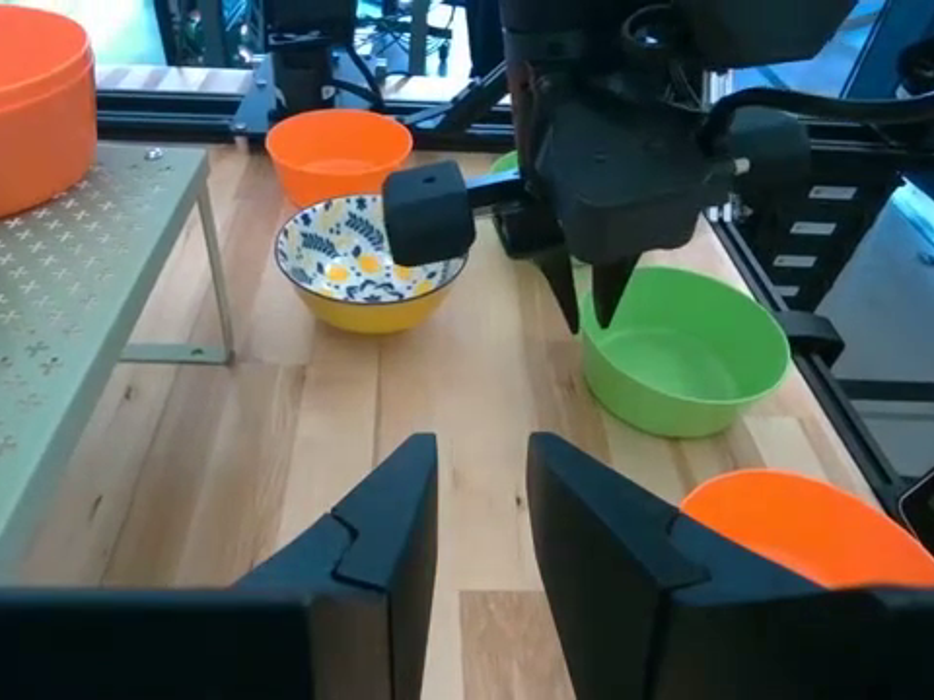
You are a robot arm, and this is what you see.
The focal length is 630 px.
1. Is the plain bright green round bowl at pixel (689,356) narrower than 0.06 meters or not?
No.
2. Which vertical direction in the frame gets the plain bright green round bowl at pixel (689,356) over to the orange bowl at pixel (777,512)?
Down.
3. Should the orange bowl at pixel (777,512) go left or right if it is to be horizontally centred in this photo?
Left.
